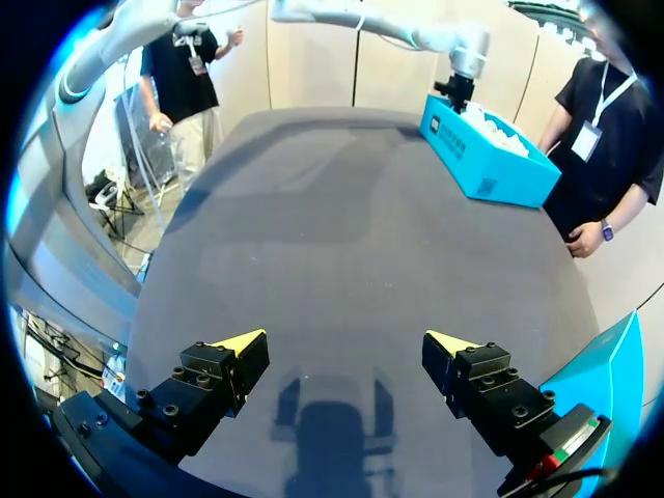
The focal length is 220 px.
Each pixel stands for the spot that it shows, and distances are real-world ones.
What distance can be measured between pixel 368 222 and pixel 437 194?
0.18 meters

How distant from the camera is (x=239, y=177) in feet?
1.39

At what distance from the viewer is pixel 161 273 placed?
0.901 ft

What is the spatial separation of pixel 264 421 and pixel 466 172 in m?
0.57

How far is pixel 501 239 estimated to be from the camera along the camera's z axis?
1.177 feet

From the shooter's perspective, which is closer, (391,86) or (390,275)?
(390,275)

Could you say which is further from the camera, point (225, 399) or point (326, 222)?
point (326, 222)

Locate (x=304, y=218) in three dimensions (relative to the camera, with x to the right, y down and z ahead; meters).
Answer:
(-0.070, -0.061, 0.355)

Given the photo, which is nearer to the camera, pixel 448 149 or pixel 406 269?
pixel 406 269

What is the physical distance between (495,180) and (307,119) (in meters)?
0.60

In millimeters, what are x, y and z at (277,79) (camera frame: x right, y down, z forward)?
(-580, -1476, 1325)

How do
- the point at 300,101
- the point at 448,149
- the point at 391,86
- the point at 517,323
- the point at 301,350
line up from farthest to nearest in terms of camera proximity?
the point at 300,101 → the point at 391,86 → the point at 448,149 → the point at 517,323 → the point at 301,350

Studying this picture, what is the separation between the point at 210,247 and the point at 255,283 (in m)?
0.12

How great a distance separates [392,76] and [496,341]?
68.21 inches

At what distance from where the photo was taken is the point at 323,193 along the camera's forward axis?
1.294 feet

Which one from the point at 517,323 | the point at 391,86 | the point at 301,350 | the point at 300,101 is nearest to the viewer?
the point at 301,350

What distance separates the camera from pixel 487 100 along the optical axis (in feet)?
3.99

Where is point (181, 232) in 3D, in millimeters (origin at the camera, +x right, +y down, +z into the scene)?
(-314, -42, 327)

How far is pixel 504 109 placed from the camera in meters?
1.22

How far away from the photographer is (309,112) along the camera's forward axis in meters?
0.69

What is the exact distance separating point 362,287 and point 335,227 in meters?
0.11

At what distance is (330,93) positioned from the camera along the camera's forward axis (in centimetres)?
133.4

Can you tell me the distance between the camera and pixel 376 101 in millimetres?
1348
